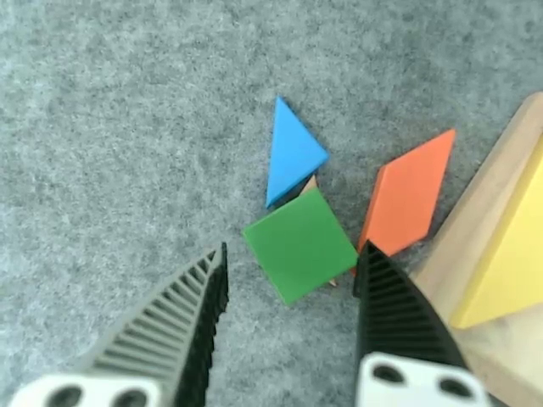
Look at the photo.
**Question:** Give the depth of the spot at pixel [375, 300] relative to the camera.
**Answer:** That's 0.101 meters.

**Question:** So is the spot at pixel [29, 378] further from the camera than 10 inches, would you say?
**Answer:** No.

